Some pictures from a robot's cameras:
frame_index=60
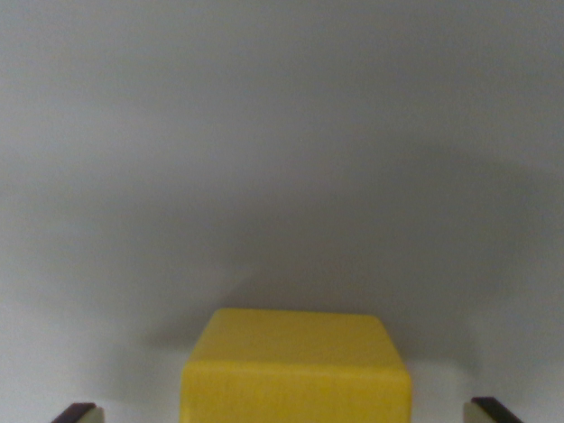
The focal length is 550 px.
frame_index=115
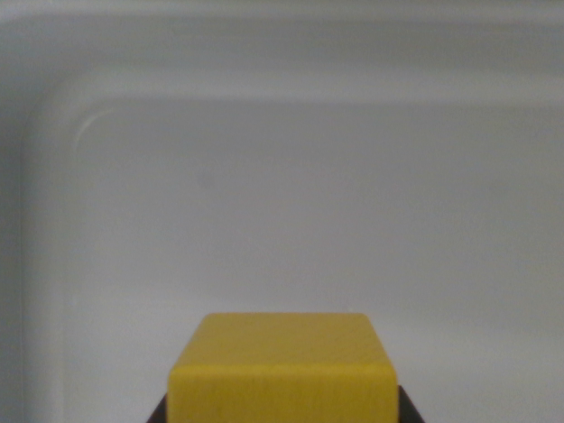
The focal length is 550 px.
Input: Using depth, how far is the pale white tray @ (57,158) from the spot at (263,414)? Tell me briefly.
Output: Straight line: 42.1 cm.
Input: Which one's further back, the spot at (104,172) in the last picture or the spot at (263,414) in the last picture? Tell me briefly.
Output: The spot at (104,172) in the last picture is the more distant one.
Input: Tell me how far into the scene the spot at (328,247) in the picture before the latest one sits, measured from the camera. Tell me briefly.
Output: About 14.2 cm from the camera.
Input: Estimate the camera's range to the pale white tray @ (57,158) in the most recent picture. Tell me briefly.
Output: 46.7 cm, roughly.
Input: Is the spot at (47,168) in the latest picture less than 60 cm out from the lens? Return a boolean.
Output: True
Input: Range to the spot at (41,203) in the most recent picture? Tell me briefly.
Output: I'd say 47.1 cm.
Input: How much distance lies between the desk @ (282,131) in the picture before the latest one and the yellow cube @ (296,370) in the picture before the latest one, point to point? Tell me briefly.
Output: About 6.2 cm.
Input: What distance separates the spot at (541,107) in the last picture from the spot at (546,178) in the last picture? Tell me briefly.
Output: Just about 5.7 cm.
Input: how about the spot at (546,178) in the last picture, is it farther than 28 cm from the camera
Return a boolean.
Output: True
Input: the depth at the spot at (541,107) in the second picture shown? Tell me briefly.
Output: 45.1 cm, roughly.
